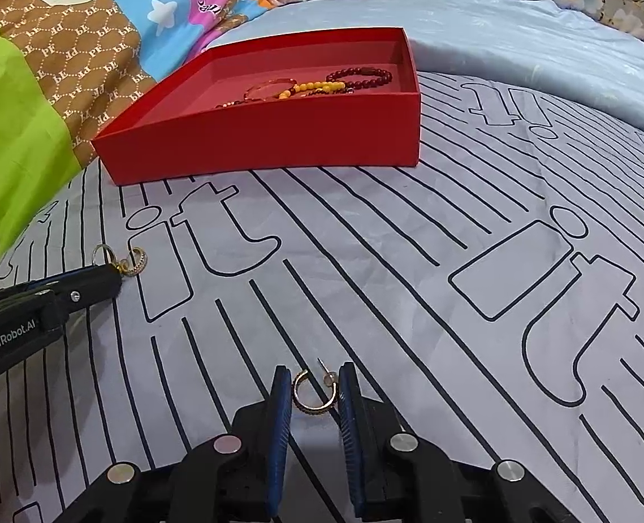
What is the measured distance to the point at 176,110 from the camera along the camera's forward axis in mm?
329

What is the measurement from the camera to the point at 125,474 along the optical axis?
0.192ft

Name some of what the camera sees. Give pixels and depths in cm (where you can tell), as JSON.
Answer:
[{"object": "cartoon monkey blanket", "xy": [30, 25]}, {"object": "striped grey bedsheet", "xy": [427, 262], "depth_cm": 15.8}]

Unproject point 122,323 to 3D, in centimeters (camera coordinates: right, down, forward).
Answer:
(-10.3, 3.0, 15.9)

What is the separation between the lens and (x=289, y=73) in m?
0.375

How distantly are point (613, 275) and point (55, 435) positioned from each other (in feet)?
0.963

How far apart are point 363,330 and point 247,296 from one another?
5.6 centimetres

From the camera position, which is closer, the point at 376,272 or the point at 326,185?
the point at 376,272

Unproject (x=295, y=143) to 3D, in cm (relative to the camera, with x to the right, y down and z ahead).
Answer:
(-1.6, -7.4, 21.1)

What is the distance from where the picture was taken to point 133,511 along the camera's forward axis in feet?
0.166

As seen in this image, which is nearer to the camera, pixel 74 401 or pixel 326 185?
pixel 74 401

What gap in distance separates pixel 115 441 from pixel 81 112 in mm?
341

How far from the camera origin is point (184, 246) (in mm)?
189

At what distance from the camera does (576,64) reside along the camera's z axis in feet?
0.981

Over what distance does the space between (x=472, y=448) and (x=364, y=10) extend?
0.661 meters

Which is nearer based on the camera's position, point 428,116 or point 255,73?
point 428,116

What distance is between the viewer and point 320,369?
0.428 ft

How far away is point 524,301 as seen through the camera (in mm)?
136
